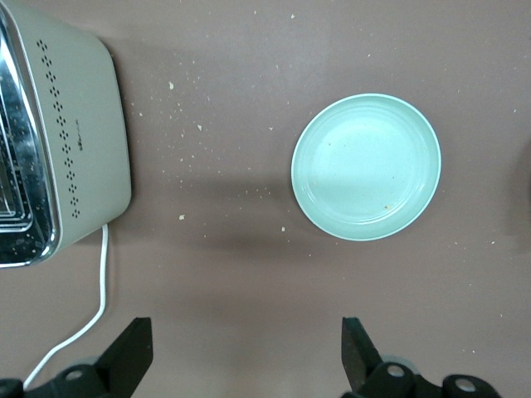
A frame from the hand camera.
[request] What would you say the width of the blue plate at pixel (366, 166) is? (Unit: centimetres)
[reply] Approximately 20.0 cm.
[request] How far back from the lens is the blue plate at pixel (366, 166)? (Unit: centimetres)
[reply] Approximately 44.8 cm.
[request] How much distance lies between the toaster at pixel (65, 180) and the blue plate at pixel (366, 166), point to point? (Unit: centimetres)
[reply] Approximately 36.3 cm.
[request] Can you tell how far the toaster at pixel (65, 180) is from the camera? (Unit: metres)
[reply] Approximately 0.308 m.
